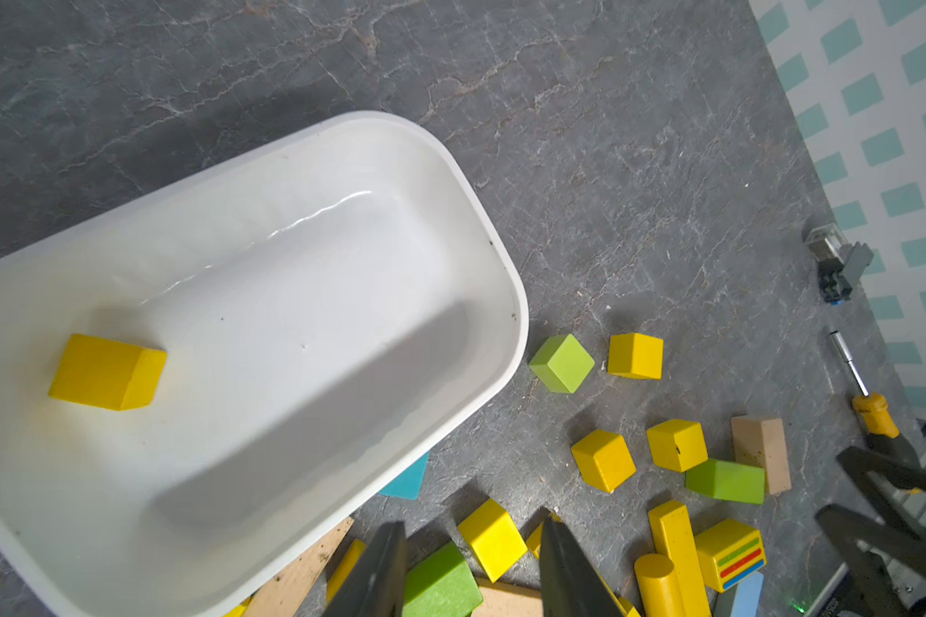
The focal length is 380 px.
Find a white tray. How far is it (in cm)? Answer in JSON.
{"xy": [315, 273], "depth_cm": 24.6}
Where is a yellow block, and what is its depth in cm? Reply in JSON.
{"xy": [108, 372], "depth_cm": 18.4}
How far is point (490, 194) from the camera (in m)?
0.297
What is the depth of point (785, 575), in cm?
36.4
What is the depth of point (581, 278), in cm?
31.8
